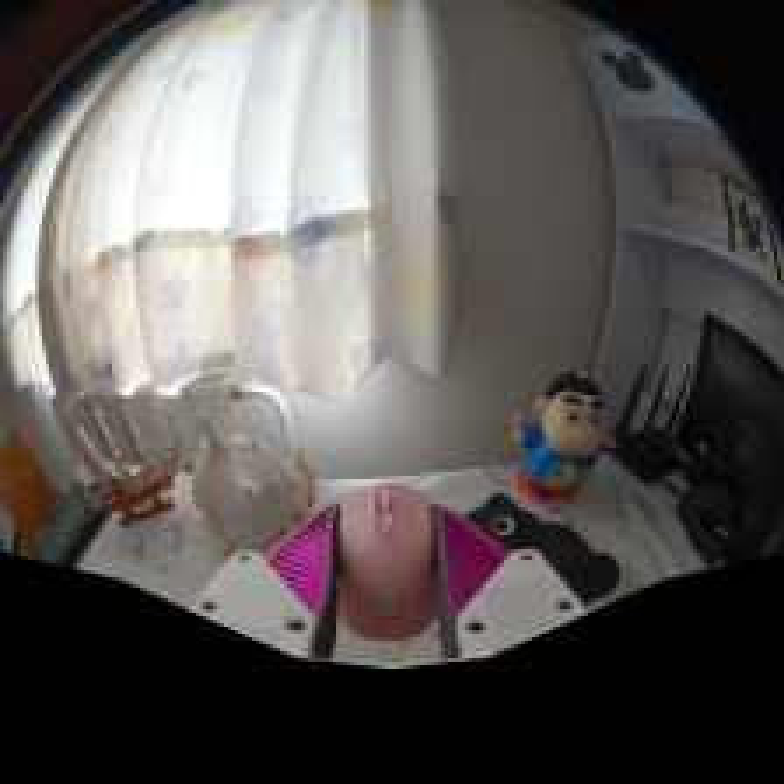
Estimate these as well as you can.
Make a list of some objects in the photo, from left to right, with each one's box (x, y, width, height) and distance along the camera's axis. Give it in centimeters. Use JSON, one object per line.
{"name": "large white seashell", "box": [192, 413, 123, 140], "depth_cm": 31.5}
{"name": "black bear mouse pad", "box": [466, 494, 154, 112], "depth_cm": 31.3}
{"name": "cartoon boy figurine", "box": [514, 371, 92, 129], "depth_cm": 39.9}

